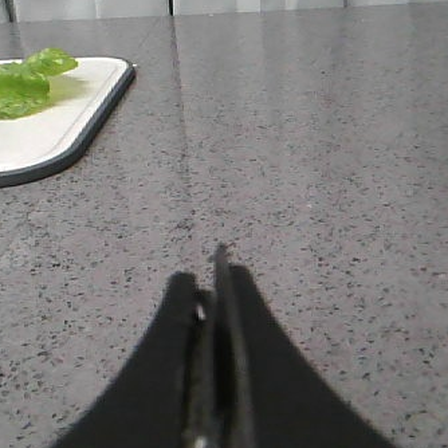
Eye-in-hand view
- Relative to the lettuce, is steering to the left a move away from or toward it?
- Toward.
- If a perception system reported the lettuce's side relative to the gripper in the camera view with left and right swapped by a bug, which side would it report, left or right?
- Right.
